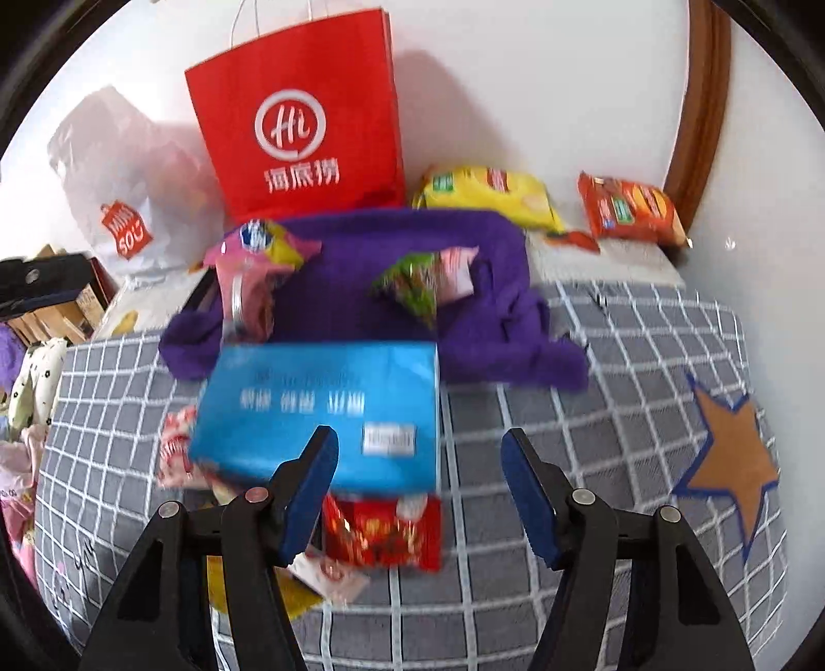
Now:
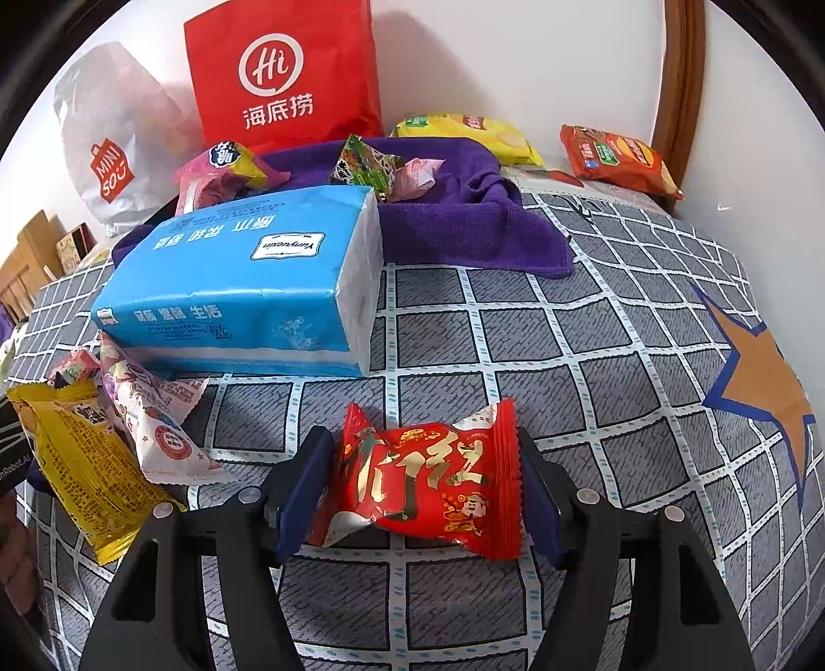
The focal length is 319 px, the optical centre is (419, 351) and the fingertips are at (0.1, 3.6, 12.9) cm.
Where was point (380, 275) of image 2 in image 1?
[438, 405]
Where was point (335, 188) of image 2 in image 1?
[406, 352]
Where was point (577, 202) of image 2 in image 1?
[595, 289]
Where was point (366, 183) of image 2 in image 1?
[416, 304]
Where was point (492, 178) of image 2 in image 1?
[526, 300]
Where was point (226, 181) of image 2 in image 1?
[268, 278]
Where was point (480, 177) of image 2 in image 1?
[515, 297]
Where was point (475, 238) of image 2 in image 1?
[511, 369]
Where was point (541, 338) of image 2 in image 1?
[558, 456]
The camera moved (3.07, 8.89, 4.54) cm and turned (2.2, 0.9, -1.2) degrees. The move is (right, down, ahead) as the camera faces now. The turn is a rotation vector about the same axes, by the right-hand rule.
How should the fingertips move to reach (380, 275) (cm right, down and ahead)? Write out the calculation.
In image 1: (438, 405)
Lens distortion: small
With the camera's turn undone = (438, 405) rotated by (-2.2, -0.9, 1.2) degrees = (432, 418)
Parallax in y = 418 - 275 = 143 px
Pixels from centre = 418 - 351 = 67 px
Depth = (focal length × move down - pixels from centre × move ahead) / parallax = (319 × 8.89 - 67 × 4.54) / 143 = (2835.91 - 304.18) / 143 = 2531.73 / 143 = 17.7 cm
Right of the camera = (x - centre x) × depth / focal length = (380 - 419) × 17.7 / 319 = -2.2 cm
Down from the camera = (y - centre y) × depth / focal length = (275 - 351) × 17.7 / 319 = -4.2 cm
Offset = (right, down, depth) - fingertips = (-2.2, -4.2, 17.7) - (0.1, 3.6, 12.9) = (-2.3, -7.8, 4.8) cm
Would closing now pinch that exact spot? no
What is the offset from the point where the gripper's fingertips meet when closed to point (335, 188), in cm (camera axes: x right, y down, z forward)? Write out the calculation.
In image 1: (406, 352)
Lens distortion: too large to triangulate
Depth by eye ≈ 13.9 cm
Right of the camera ≈ -4.1 cm
Down from the camera ≈ -8.1 cm
Offset = (right, down, depth) - fingertips = (-4.1, -8.1, 13.9) - (0.1, 3.6, 12.9) = (-4.2, -11.7, 1.0) cm
Would closing now pinch that exact spot? no
